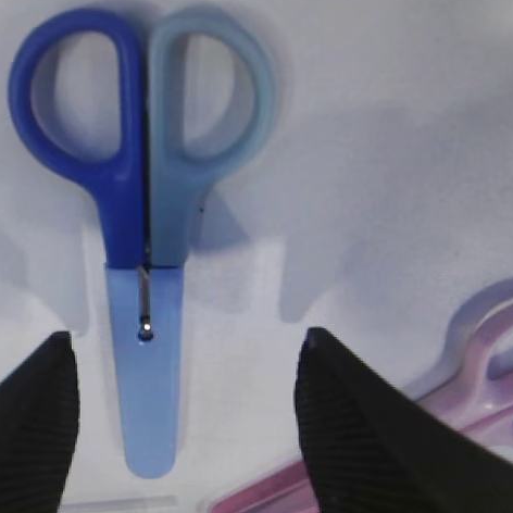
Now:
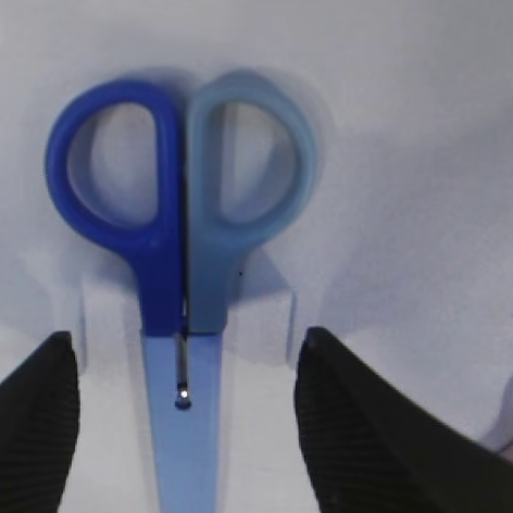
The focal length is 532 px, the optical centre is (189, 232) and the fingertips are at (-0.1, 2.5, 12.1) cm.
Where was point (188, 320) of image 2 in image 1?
[150, 253]
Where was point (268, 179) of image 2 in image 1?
[228, 115]
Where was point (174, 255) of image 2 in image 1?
[137, 189]
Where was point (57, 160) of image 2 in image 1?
[20, 90]
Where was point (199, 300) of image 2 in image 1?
[161, 234]
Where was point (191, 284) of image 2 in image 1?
[153, 218]
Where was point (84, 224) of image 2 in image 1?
[48, 156]
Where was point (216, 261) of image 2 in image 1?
[178, 196]
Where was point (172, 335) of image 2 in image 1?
[135, 267]
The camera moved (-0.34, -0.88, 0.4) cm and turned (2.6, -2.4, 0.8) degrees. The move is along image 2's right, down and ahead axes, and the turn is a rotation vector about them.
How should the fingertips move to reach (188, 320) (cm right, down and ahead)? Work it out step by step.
In image 1: (150, 253)
Lens distortion: small
Without the rotation = (150, 253) rotated by (-2.6, 2.4, -0.8) degrees = (173, 278)
Disparity in y = 278 - 320 = -42 px
Pixels from centre = 278 - 232 = 46 px
Depth = (focal length * move down - pixels from centre * move ahead) / disparity = (532 * (-0.88) - 46 * 0.4) / (-42) = (-468.16 - 18.4) / (-42) = -486.56 / (-42) = 11.6 cm
Right of the camera = (x - centre x) * depth / focal length = (188 - 189) * 11.6 / 532 = 0.0 cm
Down from the camera = (y - centre y) * depth / focal length = (320 - 232) * 11.6 / 532 = 1.9 cm
Offset = (right, down, depth) - fingertips = (0.0, 1.9, 11.6) - (-0.1, 2.5, 12.1) = (0.1, -0.6, -0.5) cm
Between the fingers? yes
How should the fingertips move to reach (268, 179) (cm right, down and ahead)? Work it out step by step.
In image 1: (228, 115)
Lens distortion: small
Without the rotation = (228, 115) rotated by (-2.6, 2.4, -0.8) degrees = (249, 139)
Disparity in y = 139 - 179 = -40 px
Pixels from centre = 139 - 232 = -93 px
Depth = (focal length * move down - pixels from centre * move ahead) / disparity = (532 * (-0.88) - (-93) * 0.4) / (-40) = (-468.16 - (-37.2)) / (-40) = -430.96 / (-40) = 10.8 cm
Right of the camera = (x - centre x) * depth / focal length = (268 - 189) * 10.8 / 532 = 1.6 cm
Down from the camera = (y - centre y) * depth / focal length = (179 - 232) * 10.8 / 532 = -1.1 cm
Offset = (right, down, depth) - fingertips = (1.6, -1.1, 10.8) - (-0.1, 2.5, 12.1) = (1.7, -3.6, -1.3) cm
Between the fingers? no
